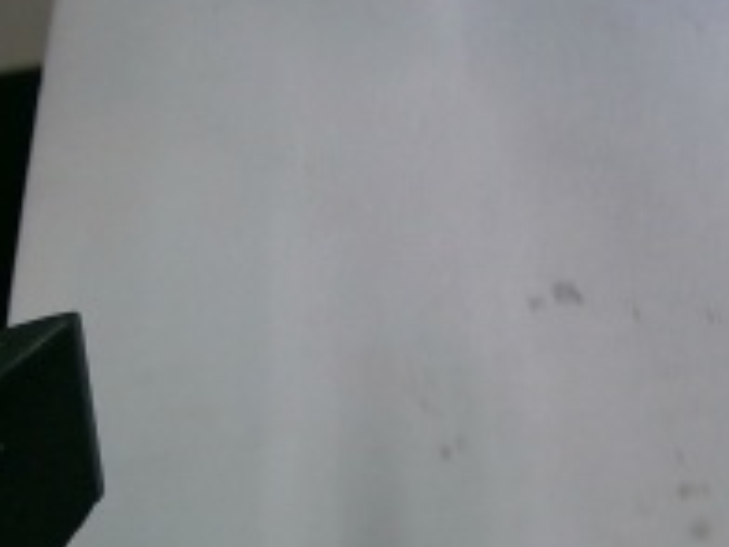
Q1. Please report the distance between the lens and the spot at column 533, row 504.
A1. 20.8cm, roughly.

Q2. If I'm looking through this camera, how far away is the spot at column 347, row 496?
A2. I'd estimate 21.1cm.

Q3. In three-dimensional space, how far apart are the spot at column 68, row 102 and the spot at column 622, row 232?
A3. About 18.8cm, straight-line.

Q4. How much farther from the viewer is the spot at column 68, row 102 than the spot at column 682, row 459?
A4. Roughly 6.7cm farther from the camera.

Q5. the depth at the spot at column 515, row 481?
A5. Roughly 21.1cm from the viewpoint.

